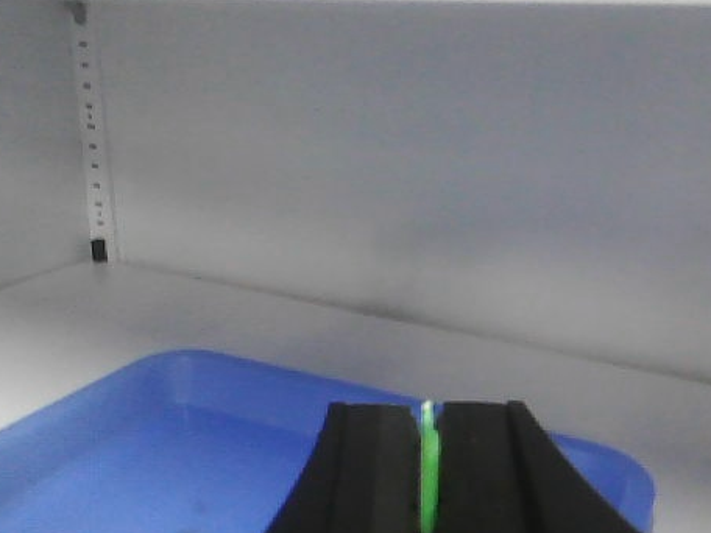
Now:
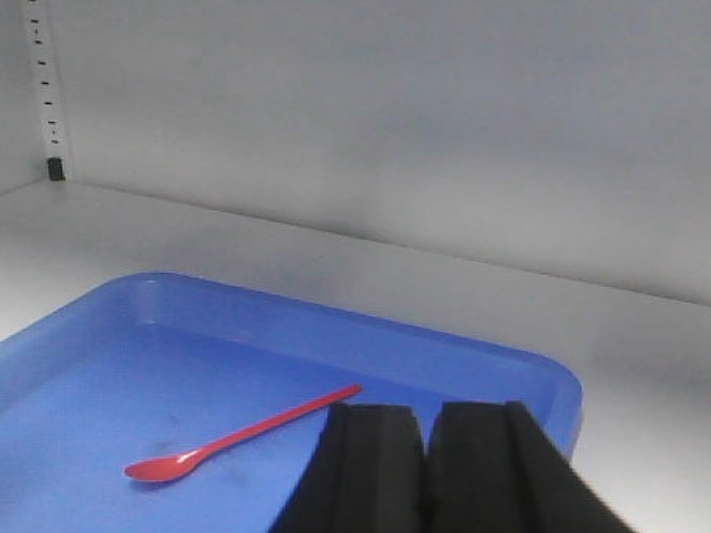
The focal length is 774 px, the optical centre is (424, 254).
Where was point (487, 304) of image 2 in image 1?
[539, 391]
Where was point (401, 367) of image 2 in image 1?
hidden
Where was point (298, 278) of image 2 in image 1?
[338, 360]
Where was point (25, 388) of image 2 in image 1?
[45, 468]
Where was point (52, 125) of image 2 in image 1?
[98, 206]
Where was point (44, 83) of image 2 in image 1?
[94, 163]
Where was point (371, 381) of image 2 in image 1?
hidden
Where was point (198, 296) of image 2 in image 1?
[233, 375]
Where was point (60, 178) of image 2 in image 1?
[102, 259]
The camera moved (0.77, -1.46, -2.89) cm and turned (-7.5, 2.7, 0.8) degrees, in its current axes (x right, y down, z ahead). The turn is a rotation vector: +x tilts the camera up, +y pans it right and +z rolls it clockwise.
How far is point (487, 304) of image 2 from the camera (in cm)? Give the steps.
Match in image 1: (539, 391)
Lens distortion: small
Corrected for the turn = (539, 391) rotated by (7.5, -2.7, -0.8) degrees = (502, 286)
Shift in y = 286 − 304 = -18 px
Pixels from centre = 286 − 254 = 32 px
Depth = (focal length × move down − pixels from centre × move ahead) / shift = (774 × (-1.46) − 32 × (-2.89)) / (-18) = (-1130.04 − (-92.48)) / (-18) = -1037.56 / (-18) = 57.6 cm
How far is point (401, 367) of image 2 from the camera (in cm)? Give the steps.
Match in image 1: hidden, so can't triangulate
Depth by eye ≈ 47.7 cm
